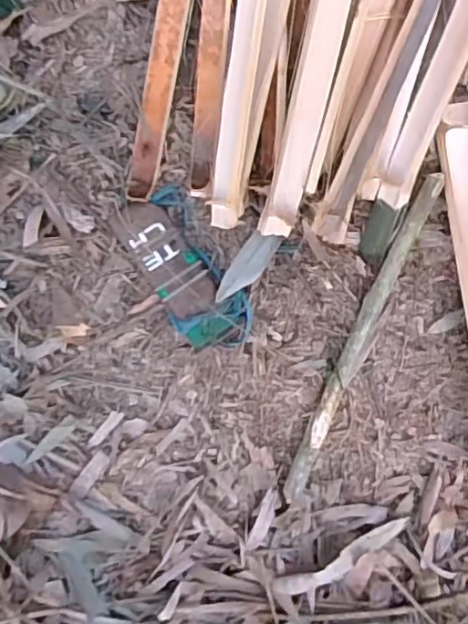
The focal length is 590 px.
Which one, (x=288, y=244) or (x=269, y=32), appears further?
(x=288, y=244)

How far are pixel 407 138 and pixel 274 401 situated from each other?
0.488 m

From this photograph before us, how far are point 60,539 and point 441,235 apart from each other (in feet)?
2.578

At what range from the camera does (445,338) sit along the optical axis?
939 millimetres

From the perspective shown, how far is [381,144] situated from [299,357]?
0.363m

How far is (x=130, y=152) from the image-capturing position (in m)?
0.920

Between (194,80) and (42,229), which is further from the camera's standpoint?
(42,229)

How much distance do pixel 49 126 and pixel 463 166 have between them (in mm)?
647

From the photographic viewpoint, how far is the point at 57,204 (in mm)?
960

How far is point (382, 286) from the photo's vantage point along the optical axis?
902 millimetres

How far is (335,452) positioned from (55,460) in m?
0.458

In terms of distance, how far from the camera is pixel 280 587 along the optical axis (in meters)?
1.016

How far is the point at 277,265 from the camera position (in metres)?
0.932

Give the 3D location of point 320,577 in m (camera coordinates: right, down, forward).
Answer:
(0.142, 0.403, 0.977)

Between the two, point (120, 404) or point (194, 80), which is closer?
point (194, 80)

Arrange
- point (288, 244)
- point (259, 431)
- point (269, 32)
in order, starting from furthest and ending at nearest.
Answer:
1. point (259, 431)
2. point (288, 244)
3. point (269, 32)

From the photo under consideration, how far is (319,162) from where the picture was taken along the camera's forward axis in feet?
2.805

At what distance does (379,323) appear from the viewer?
948mm

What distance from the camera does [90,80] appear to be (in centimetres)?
91.6

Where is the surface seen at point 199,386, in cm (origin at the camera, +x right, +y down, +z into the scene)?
(-4.8, 11.2, 99.8)

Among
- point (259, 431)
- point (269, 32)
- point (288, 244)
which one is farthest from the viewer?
point (259, 431)

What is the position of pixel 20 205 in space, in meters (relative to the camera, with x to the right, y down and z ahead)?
(-0.326, -0.173, 0.974)

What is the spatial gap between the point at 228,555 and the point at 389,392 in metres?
0.370
